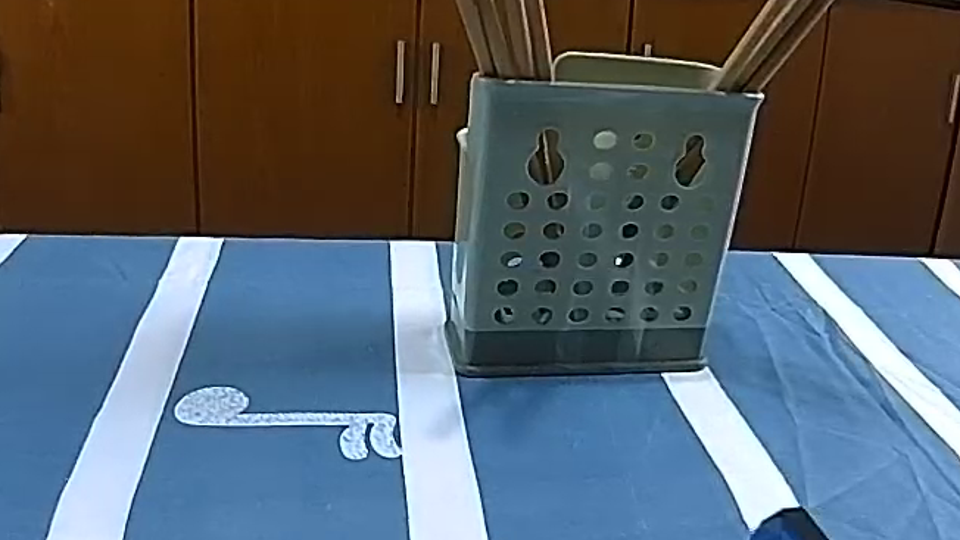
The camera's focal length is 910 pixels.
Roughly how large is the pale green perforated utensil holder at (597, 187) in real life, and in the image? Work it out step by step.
Actual span: about 15.4 cm
Edges: (589, 370), (614, 55)
Span in pixels = sqrt((614 - 589)^2 + (370 - 55)^2) = 316 px
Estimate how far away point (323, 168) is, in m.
1.570
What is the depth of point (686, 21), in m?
1.516
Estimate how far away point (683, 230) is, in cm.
40.4
